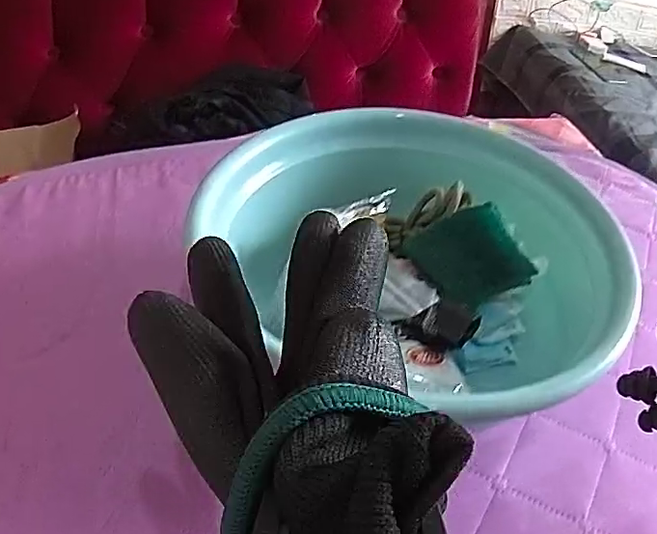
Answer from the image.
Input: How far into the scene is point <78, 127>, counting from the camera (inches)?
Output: roughly 41.0 in
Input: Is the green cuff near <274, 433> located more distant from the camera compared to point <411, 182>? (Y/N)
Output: N
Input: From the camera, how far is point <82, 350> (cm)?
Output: roughly 36.7 cm
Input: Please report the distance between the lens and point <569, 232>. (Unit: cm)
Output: roughly 38.2 cm
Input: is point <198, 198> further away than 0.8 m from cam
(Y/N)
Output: N
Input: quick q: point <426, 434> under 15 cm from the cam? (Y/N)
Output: Y
